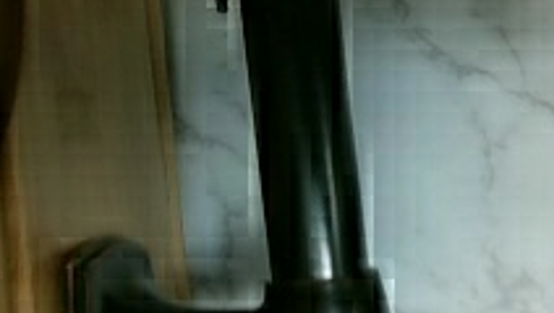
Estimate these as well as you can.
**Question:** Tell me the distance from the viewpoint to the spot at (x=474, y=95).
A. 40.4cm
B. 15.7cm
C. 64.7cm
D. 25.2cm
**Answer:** D

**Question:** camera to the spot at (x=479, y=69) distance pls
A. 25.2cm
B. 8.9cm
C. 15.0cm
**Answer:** A

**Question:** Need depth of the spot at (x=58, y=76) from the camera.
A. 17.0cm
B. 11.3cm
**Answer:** A

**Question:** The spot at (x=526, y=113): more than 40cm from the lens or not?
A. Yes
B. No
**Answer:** B

